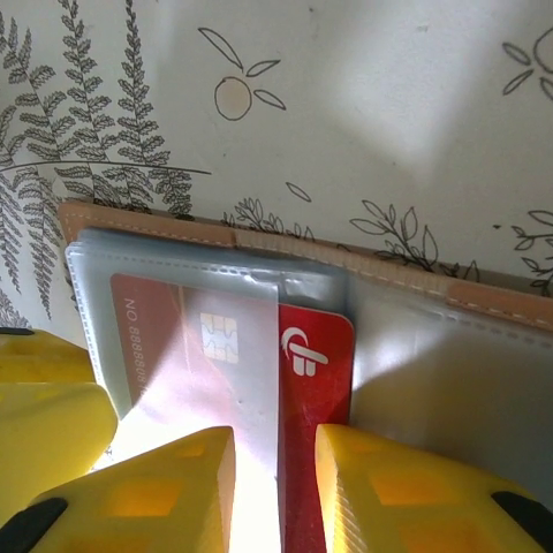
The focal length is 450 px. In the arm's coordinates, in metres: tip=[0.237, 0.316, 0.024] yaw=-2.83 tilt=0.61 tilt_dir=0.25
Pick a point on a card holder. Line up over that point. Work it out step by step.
Card holder: pixel (514, 385)
Where the gripper would land: (289, 435)
Gap right in the picture ≈ 0.039 m
Gap up in the picture ≈ 0.027 m
Picture right, in the arm's axes = (cos(yaw), sin(yaw)) = (cos(-2.83), sin(-2.83)) = (-0.952, -0.307)
Picture up, in the arm's axes = (-sin(yaw), cos(yaw)) = (0.307, -0.952)
Move = gap right × picture right + gap up × picture up = 0.039 × (-0.952, -0.307) + 0.027 × (0.307, -0.952) = (-0.029, -0.038) m
Target = tip + move = (0.237, 0.316) + (-0.029, -0.038) = (0.208, 0.278) m
Length of the move = √((-0.029)² + (-0.038)²) = 0.048 m
Already lined up (within 0.02 m)? 0.048 ≥ 0.02, so no
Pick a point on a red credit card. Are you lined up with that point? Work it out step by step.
Red credit card: pixel (317, 339)
Where the gripper would land: (289, 435)
Gap right in the picture ≈ 0.006 m
Gap up in the picture ≈ 0.026 m
Picture right, in the arm's axes = (cos(yaw), sin(yaw)) = (cos(-2.83), sin(-2.83)) = (-0.952, -0.307)
Picture up, in the arm's axes = (-sin(yaw), cos(yaw)) = (0.307, -0.952)
Move = gap right × picture right + gap up × picture up = 0.006 × (-0.952, -0.307) + 0.026 × (0.307, -0.952) = (0.002, -0.027) m
Target = tip + move = (0.237, 0.316) + (0.002, -0.027) = (0.239, 0.289) m
Length of the move = √(0.002² + (-0.027)²) = 0.027 m
Lined up (within 0.02 m)? 0.027 ≥ 0.02, so no
